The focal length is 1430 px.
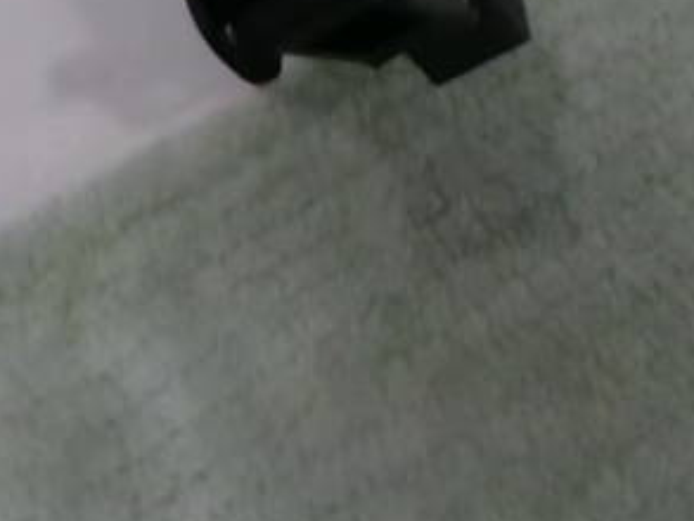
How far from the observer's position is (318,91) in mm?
280

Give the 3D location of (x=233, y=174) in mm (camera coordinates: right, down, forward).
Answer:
(-22, -16, 272)

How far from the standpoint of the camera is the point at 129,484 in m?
0.24

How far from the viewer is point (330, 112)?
27.8cm

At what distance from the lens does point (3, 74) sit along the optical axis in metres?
0.29

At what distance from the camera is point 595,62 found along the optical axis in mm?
281

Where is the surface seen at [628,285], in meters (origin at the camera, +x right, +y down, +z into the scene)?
(0.051, 0.004, 0.258)

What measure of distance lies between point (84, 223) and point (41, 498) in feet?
0.18

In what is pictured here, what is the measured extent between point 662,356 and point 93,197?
0.357 feet

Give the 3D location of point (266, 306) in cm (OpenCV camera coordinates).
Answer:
(-1.5, 0.8, 25.8)

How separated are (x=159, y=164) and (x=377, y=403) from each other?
65mm

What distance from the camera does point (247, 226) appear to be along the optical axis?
10.49 inches

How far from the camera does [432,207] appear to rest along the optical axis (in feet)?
0.88

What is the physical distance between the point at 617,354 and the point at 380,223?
0.05 meters

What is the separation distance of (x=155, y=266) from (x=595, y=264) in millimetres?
80

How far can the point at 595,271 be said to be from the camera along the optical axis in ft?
0.85

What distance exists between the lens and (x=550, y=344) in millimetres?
253

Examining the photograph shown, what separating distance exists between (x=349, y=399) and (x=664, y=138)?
7.9 cm
